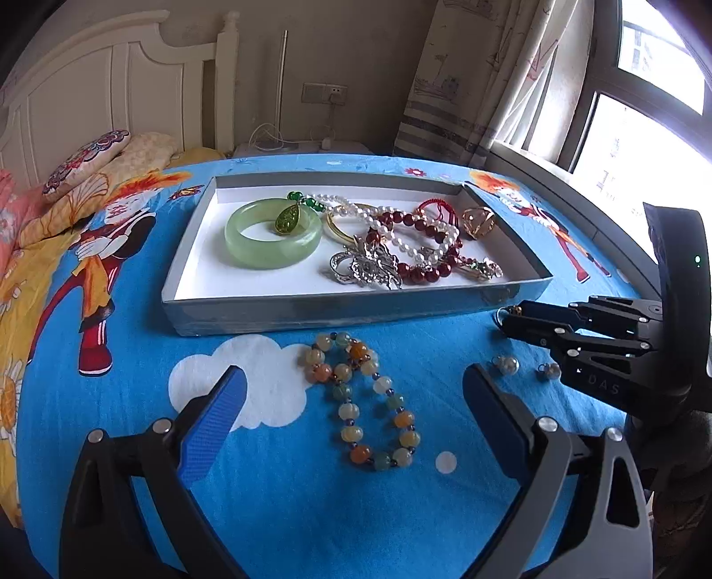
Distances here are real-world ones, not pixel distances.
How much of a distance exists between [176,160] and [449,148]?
91.5cm

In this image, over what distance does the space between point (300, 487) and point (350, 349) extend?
7.7 centimetres

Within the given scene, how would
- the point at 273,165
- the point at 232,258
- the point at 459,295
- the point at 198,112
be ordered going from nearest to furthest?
1. the point at 459,295
2. the point at 232,258
3. the point at 273,165
4. the point at 198,112

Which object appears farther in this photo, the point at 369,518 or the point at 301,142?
the point at 301,142

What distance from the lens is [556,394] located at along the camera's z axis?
0.149m

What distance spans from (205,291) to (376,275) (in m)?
0.120

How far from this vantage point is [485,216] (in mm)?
245

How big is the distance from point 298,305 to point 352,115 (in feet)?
3.565

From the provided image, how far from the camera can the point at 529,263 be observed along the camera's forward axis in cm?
22.1

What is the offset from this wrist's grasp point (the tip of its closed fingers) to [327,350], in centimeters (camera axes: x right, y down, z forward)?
(-1.4, -0.4, 1.7)

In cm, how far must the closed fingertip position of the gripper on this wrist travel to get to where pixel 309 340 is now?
3.9

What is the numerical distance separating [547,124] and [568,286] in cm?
77.3

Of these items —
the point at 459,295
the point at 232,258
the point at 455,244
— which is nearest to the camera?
the point at 459,295

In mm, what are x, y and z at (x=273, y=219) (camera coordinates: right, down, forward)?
(-71, -65, 230)

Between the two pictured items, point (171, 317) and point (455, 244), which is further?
point (455, 244)

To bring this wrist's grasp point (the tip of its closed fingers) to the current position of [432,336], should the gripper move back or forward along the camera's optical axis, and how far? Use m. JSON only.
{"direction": "forward", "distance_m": 0.043}

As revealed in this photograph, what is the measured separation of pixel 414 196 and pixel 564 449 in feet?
0.967

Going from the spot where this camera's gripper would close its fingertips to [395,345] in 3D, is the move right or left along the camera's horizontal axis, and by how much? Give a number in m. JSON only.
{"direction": "right", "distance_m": 0.025}

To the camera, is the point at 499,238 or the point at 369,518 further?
the point at 499,238

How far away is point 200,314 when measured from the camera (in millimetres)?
131

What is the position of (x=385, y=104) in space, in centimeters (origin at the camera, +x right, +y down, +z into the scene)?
(12.9, -78.6, 94.7)

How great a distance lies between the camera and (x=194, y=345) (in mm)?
141

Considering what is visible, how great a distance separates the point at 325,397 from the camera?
135mm

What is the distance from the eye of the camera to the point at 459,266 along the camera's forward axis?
22.1 centimetres

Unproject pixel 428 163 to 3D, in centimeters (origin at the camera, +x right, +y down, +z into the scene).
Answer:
(13.4, -23.5, 44.6)

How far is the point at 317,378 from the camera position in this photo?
138 mm

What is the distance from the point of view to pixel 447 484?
10.7cm
